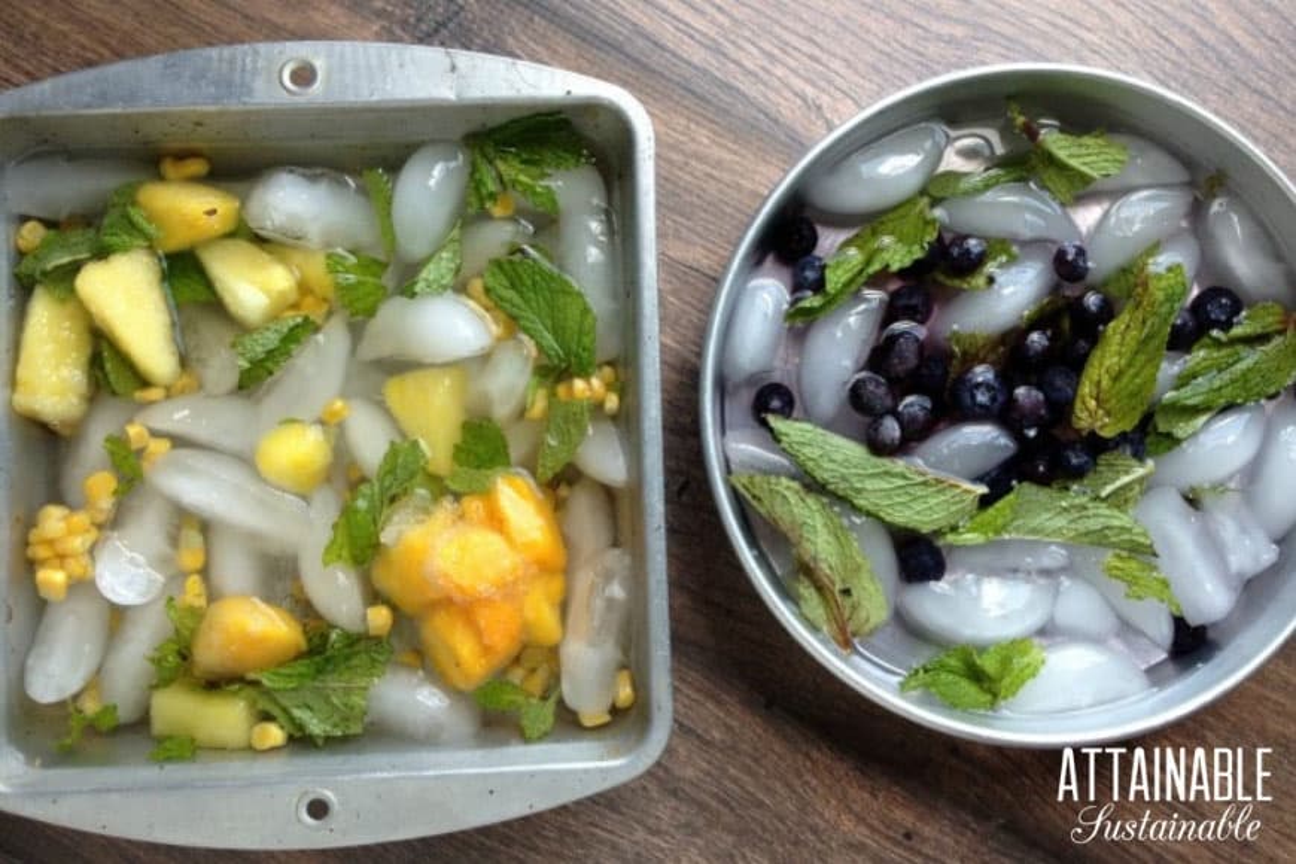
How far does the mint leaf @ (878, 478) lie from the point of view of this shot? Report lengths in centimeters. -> The camera is 70 cm from the mint leaf @ (878, 478).
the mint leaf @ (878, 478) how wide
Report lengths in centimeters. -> It measures about 2 cm.
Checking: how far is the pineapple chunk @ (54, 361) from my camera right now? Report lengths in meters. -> The depth is 0.70 m.
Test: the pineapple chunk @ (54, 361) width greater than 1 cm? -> Yes
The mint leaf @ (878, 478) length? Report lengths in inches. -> Looks like 3 in.
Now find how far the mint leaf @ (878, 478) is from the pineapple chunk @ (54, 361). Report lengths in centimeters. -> 26 cm or so.
